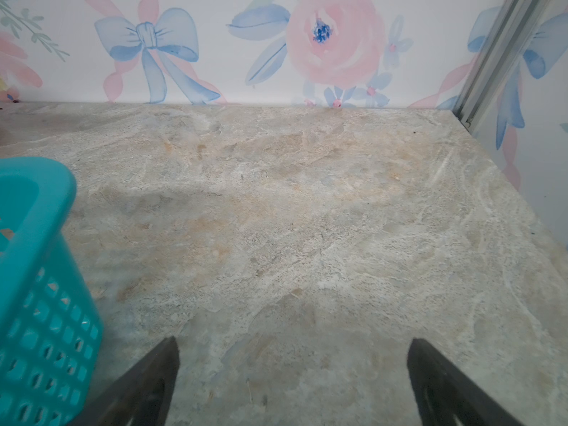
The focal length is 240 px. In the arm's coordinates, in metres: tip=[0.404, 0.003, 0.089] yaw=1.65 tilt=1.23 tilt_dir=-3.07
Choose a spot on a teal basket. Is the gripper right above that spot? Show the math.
Teal basket: at (35, 320)
Going straight down, the gripper lands at: (298, 392)
Offset right in the picture ≈ -0.118 m
Offset up in the picture ≈ 0.011 m
Picture right, in the arm's axes = (cos(yaw), sin(yaw)) = (cos(1.65), sin(1.65)) = (-0.079, 0.997)
Picture up, in the arm's axes = (-sin(yaw), cos(yaw)) = (-0.997, -0.079)
Move = offset right × picture right + offset up × picture up = -0.118 × (-0.079, 0.997) + 0.011 × (-0.997, -0.079) = (-0.002, -0.119) m
New position = tip + move = (0.404, 0.003) + (-0.002, -0.119) = (0.402, -0.116) m
Length of the move = √((-0.002)² + (-0.119)²) = 0.119 m
Lined up (within 0.02 m)? 0.119 ≥ 0.02, so no
